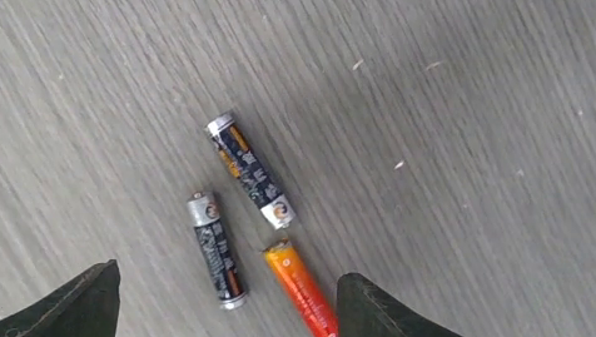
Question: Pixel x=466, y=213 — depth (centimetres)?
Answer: 18.2 centimetres.

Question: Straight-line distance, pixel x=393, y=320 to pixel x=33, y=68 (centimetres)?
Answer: 15.5 centimetres.

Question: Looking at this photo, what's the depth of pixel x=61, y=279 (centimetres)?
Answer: 20.3 centimetres.

